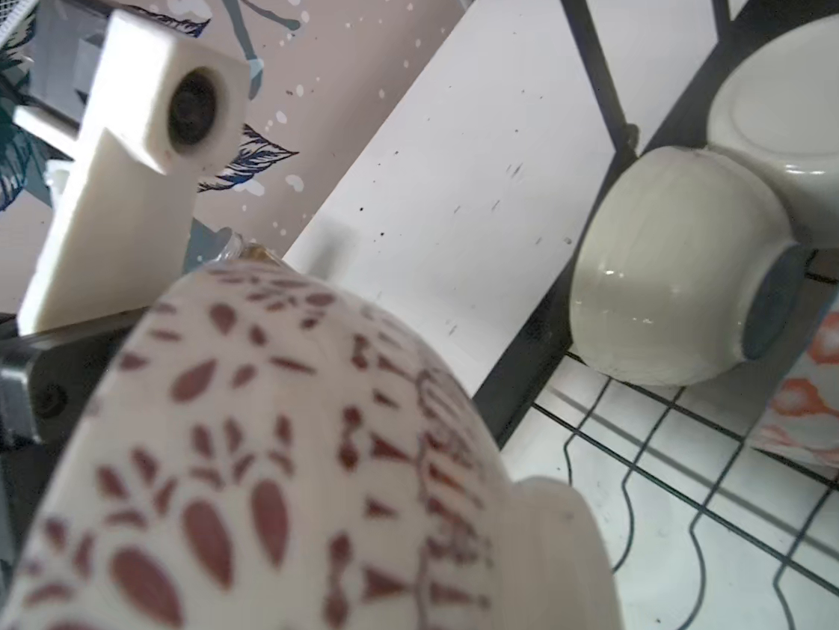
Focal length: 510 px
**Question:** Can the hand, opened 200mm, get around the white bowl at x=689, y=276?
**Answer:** Yes

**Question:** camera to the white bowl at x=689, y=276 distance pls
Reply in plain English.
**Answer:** It's 214mm away.

